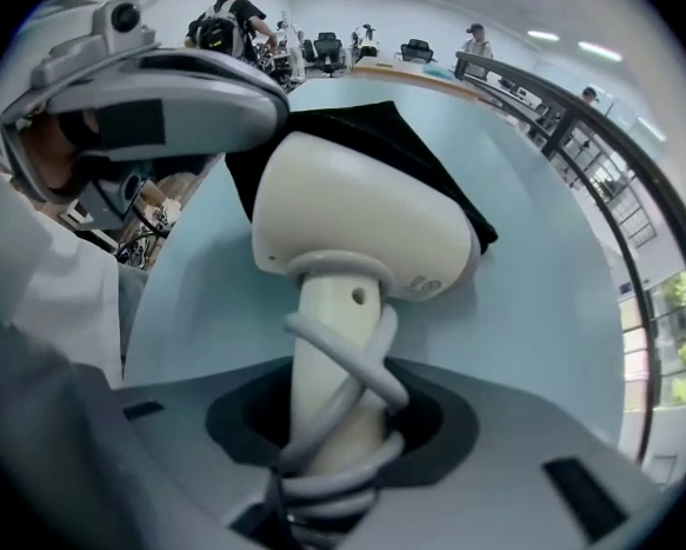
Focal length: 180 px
- Give me the range from the camera to the spot at pixel (494, 336).
A: 8 centimetres B: 13 centimetres
- B
- What is the distance between the camera and the spot at pixel (492, 179)?
A: 22 centimetres B: 46 centimetres
- A
- Please report the distance between the lens and the spot at pixel (353, 319).
A: 65 centimetres B: 16 centimetres C: 8 centimetres D: 32 centimetres
- C
